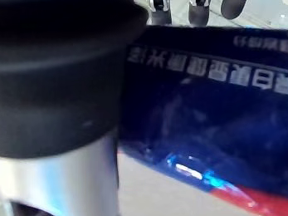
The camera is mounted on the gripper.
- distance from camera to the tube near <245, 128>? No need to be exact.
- roughly 74 mm
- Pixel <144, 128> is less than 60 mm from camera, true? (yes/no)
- no
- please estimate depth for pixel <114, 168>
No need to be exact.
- roughly 74 mm
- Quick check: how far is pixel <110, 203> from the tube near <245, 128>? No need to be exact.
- roughly 45 mm
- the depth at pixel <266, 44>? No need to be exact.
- roughly 70 mm
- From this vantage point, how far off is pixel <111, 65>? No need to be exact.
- roughly 59 mm
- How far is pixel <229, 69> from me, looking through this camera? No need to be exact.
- roughly 74 mm
